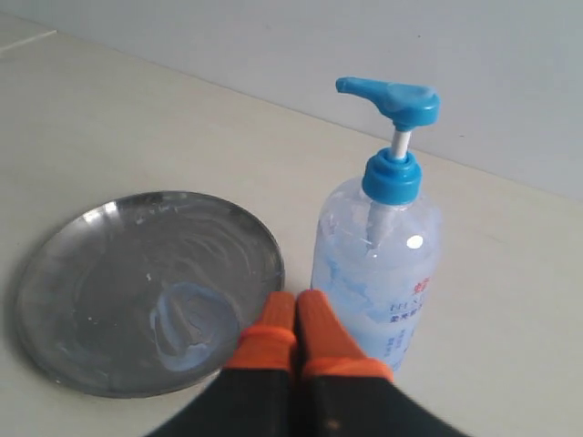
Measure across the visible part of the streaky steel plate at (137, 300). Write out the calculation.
True size ≈ 26.1 cm
Edge pixels: (70, 386), (214, 196)
Size in pixels = sqrt((214 - 70)^2 + (386 - 196)^2) = 238 px
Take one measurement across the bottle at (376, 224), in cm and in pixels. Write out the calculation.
True size ≈ 8.0 cm
Edge pixels: (319, 217), (439, 232)
Size in pixels = sqrt((439 - 319)^2 + (232 - 217)^2) = 121 px
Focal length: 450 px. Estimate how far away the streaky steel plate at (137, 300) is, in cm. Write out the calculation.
Depth = focal length * true size / size in pixels = 450 * 26.1 / 238 = 49.3 cm
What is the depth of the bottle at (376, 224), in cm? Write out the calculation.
Depth = focal length * true size / size in pixels = 450 * 8.0 / 121 = 29.8 cm
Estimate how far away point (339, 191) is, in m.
0.315
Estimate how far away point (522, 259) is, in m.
0.528
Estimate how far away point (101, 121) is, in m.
0.702
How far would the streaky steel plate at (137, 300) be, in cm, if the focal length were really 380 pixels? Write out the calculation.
Depth = focal length * true size / size in pixels = 380 * 26.1 / 238 = 41.7 cm
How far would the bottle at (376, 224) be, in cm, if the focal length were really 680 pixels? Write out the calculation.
Depth = focal length * true size / size in pixels = 680 * 8.0 / 121 = 45.0 cm
